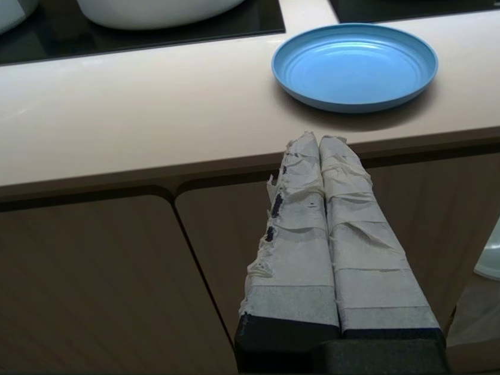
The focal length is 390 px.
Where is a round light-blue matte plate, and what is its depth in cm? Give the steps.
Pixel: (353, 67)
Opposite edges: (272, 68), (437, 68)
Apparent size = 437 - 272 = 165 px
True size: about 19.5 cm
Depth = focal length * true size / apparent size = 390 * 19.5 / 165 = 46.1 cm
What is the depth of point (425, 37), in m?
0.556
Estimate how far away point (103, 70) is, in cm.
55.1
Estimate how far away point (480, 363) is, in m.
1.013
